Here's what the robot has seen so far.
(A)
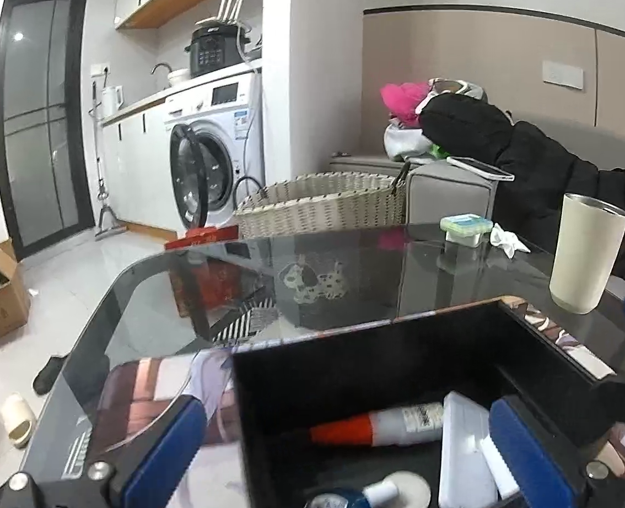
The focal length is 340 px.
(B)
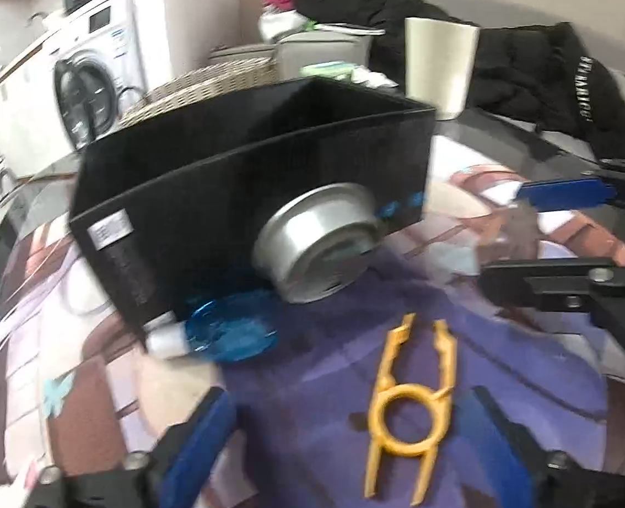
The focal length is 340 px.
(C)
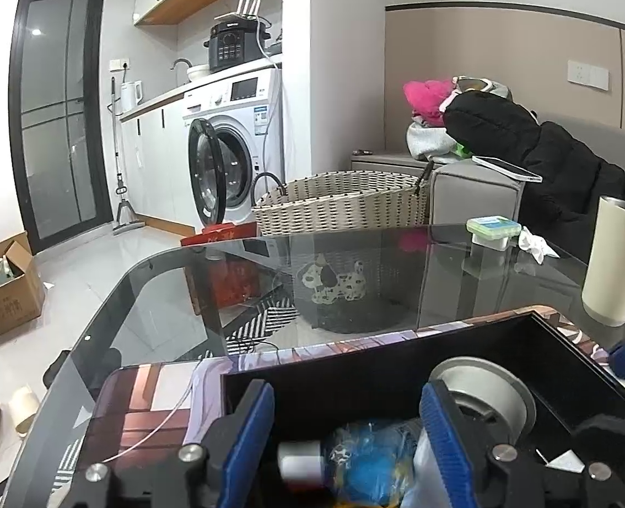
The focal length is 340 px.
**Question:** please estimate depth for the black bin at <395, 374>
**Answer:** It's 15.5 cm away.

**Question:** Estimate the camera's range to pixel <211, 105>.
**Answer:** That's 131.1 cm.

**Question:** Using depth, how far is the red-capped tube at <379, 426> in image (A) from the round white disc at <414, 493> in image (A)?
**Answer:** roughly 4.5 cm

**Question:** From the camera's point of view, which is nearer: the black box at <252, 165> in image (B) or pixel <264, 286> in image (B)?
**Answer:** The black box at <252, 165> in image (B) is the nearer one.

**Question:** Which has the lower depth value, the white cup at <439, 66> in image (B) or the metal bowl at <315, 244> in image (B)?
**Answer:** Going with the metal bowl.

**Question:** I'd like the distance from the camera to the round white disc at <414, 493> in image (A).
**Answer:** The depth is 14.5 cm.

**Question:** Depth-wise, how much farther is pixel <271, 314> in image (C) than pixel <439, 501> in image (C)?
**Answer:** 22.6 cm farther.

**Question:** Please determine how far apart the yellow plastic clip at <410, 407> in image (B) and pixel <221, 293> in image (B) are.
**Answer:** Approximately 9.4 cm.

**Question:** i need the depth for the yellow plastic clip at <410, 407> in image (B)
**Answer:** The yellow plastic clip at <410, 407> in image (B) sits about 11.4 cm away.

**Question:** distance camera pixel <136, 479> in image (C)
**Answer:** Looks like 6.5 cm.

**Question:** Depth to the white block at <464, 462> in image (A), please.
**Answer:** That's 14.3 cm.

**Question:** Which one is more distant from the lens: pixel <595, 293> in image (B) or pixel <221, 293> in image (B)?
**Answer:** Pixel <221, 293> in image (B) is the farther one.

